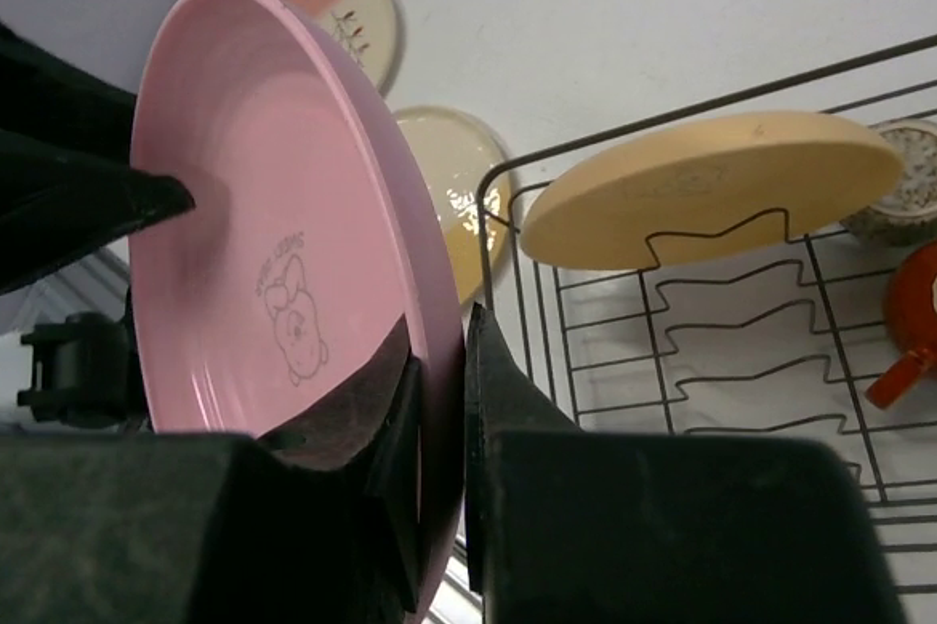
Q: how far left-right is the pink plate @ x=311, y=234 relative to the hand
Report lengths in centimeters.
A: left 4.4 centimeters
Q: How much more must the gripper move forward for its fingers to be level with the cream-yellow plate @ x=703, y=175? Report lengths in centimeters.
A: 12.5 centimeters
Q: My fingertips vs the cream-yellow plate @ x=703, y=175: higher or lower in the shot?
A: lower
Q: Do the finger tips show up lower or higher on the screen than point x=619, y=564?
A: higher
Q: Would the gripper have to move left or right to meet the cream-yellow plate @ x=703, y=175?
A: right
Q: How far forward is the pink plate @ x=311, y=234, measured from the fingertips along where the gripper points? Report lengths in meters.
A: 0.042 meters
